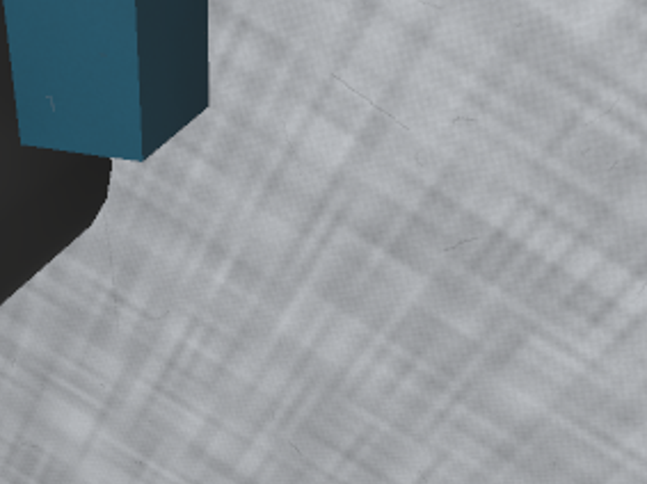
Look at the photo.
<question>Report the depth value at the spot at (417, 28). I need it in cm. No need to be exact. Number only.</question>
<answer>17</answer>
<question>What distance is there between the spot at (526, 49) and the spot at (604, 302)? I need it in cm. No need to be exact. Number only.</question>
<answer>5</answer>
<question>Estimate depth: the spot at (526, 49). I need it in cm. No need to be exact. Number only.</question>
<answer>17</answer>
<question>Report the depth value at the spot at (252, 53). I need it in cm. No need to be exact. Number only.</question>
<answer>18</answer>
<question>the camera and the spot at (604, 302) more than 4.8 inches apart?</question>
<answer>yes</answer>
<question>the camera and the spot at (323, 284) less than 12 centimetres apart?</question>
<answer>no</answer>
